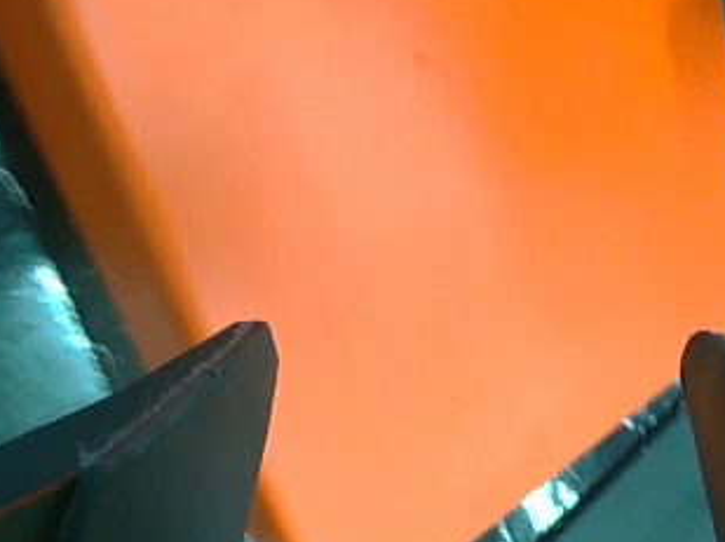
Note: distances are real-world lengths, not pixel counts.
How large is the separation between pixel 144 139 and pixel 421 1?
0.071m

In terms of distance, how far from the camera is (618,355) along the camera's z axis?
0.869ft

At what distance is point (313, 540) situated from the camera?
0.223 m

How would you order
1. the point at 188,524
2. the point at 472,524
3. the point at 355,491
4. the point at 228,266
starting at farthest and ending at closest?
1. the point at 472,524
2. the point at 355,491
3. the point at 228,266
4. the point at 188,524

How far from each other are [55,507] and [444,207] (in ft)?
0.500

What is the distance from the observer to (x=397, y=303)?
222 millimetres

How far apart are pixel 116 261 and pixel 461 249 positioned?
0.081 m

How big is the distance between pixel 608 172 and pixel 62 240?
14.6cm

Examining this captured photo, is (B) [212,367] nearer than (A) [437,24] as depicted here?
Yes

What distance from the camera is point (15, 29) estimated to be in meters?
0.196

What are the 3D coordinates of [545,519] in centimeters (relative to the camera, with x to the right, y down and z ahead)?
(7.3, 9.9, 36.0)

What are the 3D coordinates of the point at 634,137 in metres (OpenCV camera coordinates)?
(0.077, -0.038, 0.253)

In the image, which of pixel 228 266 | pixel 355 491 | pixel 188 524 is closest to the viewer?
pixel 188 524

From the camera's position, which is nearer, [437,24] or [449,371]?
[437,24]

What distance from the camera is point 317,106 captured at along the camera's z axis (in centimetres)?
20.1

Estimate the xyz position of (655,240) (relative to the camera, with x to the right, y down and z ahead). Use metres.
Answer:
(0.088, -0.009, 0.265)

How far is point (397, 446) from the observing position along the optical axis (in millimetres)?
230

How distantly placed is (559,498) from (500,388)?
0.139m

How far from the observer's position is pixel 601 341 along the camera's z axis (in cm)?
26.0

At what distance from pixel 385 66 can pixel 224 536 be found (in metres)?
0.116

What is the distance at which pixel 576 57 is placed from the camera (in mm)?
235

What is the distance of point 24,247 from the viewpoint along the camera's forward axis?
9.52 inches
